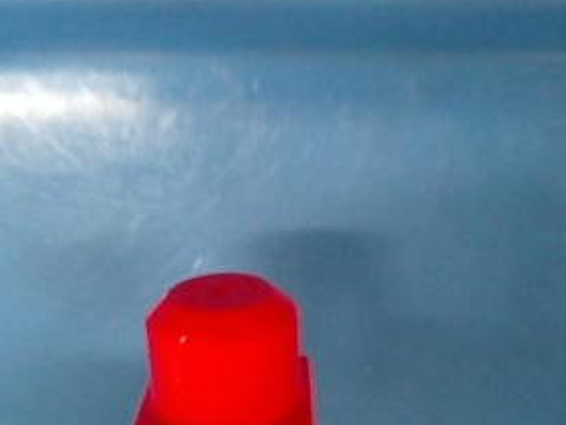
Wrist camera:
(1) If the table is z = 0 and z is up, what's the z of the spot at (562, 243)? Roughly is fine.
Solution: Approximately 0 cm
